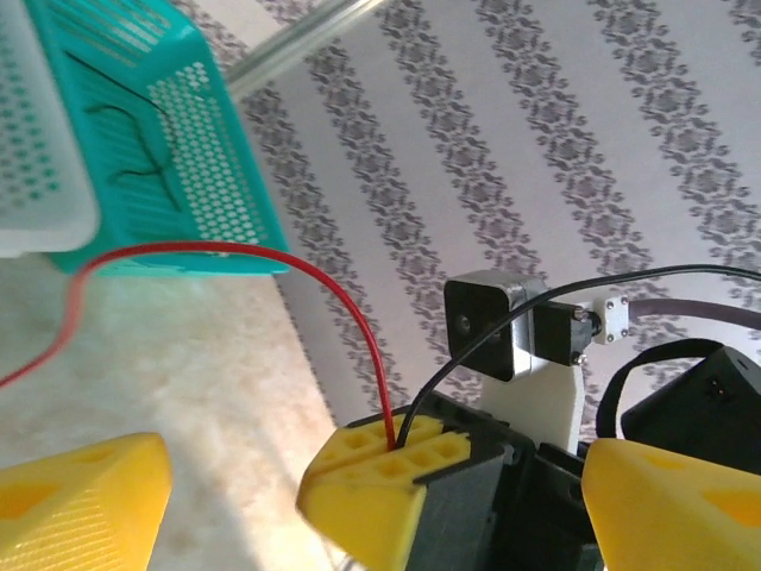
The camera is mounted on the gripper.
How much further along its pointing direction must the tool tip go to reach the level of the white basket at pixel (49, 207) in inches? Use a full sentence.
=> The fingertips would draw even with the white basket after a forward move of 9.1 inches.
Which side of the fingers is the white basket on, and how far over in inches? Use a full sentence.
=> The sideways correction needed to align the end effector with the white basket is 8.6 inches to the left.
